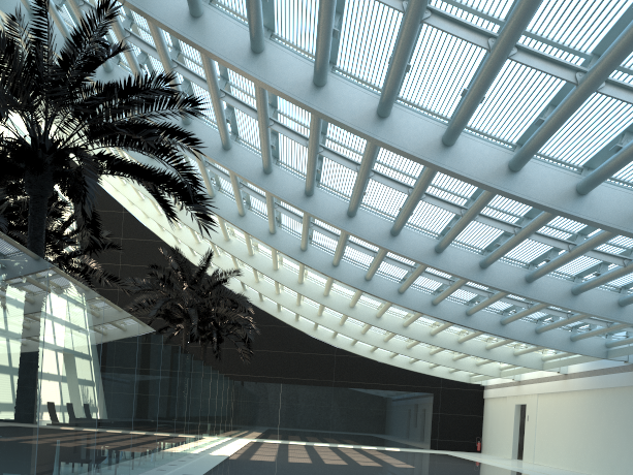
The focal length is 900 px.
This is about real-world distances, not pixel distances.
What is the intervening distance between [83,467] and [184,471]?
642 cm

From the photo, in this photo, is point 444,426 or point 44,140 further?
point 444,426

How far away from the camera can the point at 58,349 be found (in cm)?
977

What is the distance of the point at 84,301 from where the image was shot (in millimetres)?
10949

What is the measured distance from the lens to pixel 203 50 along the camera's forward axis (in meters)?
12.9

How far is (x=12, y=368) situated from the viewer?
817cm

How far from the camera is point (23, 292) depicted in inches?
334

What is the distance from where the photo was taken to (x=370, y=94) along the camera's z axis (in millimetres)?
12766

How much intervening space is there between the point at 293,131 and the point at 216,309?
54.5ft

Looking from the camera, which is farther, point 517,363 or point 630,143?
point 517,363

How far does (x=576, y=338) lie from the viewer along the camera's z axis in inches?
943

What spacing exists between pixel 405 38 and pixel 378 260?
11.6 m

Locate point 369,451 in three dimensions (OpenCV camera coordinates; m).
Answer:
(2.15, 8.53, 35.49)

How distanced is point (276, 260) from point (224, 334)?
11.5m

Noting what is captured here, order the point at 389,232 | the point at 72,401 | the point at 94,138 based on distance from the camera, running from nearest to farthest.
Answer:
1. the point at 72,401
2. the point at 94,138
3. the point at 389,232

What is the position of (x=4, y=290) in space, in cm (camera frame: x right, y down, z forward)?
(-276, 46, 793)

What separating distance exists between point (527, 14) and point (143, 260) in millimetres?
36273

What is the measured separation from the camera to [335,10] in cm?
1067

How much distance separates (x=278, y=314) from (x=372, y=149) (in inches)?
1143

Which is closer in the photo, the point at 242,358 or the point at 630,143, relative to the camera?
the point at 630,143

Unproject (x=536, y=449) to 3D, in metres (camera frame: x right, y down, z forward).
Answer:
(8.22, 7.83, 33.08)

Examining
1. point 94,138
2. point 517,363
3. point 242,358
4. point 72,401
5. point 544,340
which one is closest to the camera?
point 72,401

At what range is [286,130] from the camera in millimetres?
15925
